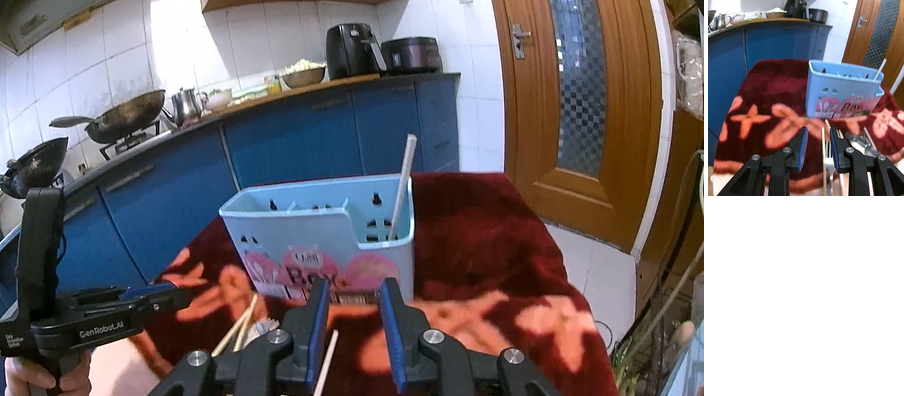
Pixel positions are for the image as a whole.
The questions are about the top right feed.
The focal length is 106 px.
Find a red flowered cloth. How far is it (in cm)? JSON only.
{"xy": [767, 95], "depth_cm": 25.9}
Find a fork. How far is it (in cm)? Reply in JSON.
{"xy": [828, 149], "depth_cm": 17.8}
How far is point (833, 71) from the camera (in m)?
0.230
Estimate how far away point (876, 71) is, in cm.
24.5
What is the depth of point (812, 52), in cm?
114.5
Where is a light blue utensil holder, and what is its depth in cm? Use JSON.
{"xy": [844, 89], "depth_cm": 19.1}
